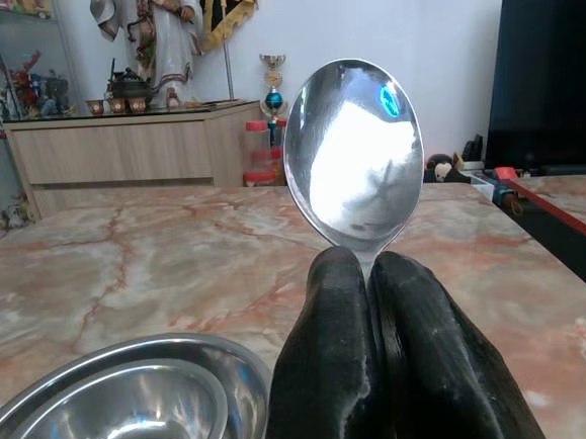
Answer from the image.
Which one is deeper in the image, the spoon seen at (353,152) or the steel bowl seen at (122,415)?
Answer: steel bowl
What's the spatial distance between the steel bowl seen at (122,415) and the spoon seen at (353,152), in m?
Answer: 0.229
How wide is the spoon seen at (353,152), for grasping purposes, in m?
Answer: 0.046
